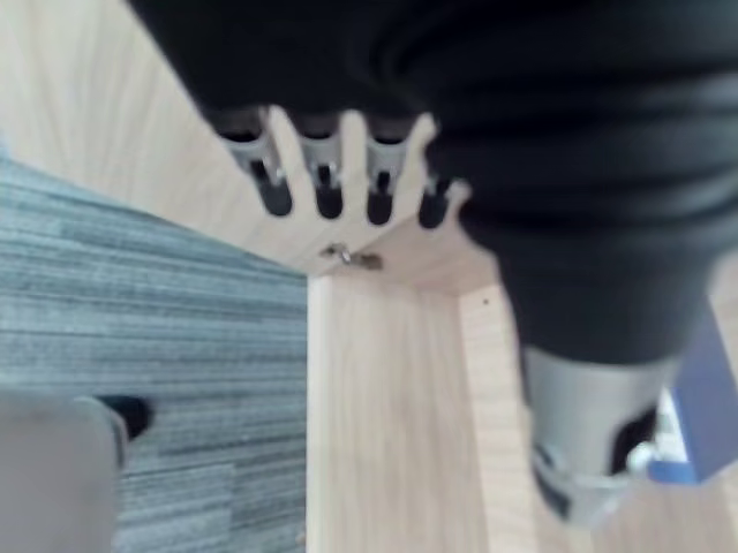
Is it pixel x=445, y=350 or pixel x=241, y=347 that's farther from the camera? The more distant is pixel x=445, y=350.
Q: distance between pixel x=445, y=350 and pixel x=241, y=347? Approximately 394 millimetres.
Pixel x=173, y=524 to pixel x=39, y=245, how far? Just about 406 millimetres.
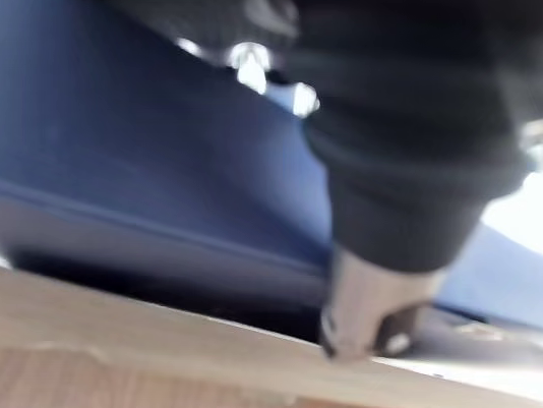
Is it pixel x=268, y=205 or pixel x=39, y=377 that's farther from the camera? The more distant is pixel x=39, y=377.
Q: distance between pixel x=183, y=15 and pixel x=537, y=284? Approximately 142 millimetres.
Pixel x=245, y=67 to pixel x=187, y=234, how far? Just about 43 millimetres.
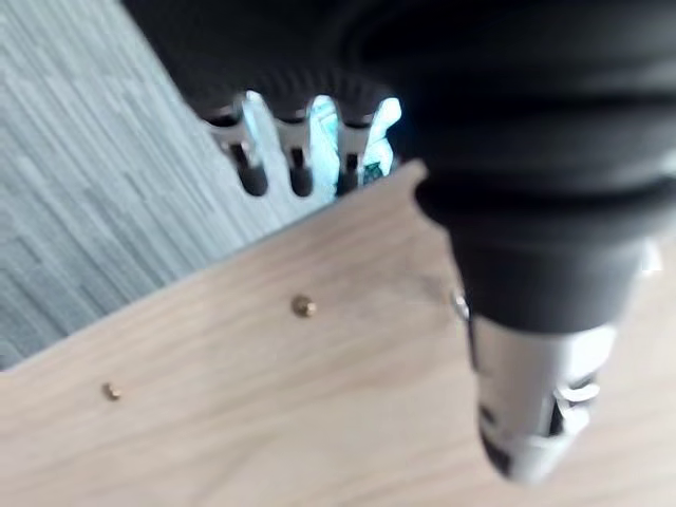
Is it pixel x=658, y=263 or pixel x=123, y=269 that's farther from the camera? The more distant is pixel x=123, y=269.
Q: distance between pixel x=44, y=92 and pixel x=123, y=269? Approximately 561 millimetres.
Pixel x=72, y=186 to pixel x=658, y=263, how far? Just about 1155 millimetres.
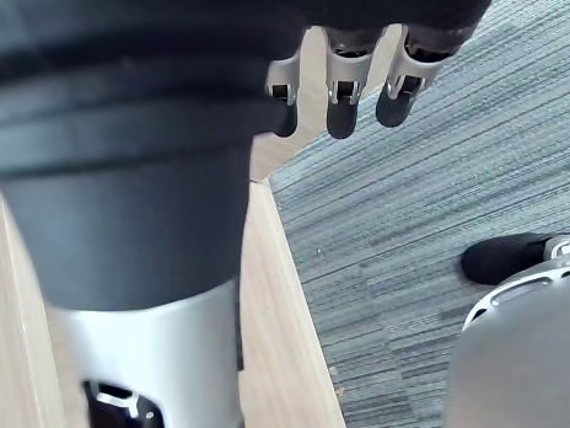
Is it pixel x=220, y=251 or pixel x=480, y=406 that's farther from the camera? The more distant is pixel x=480, y=406.
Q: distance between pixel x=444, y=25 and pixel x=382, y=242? Approximately 542 millimetres.
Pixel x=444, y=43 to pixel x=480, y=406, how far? Just about 112 millimetres.
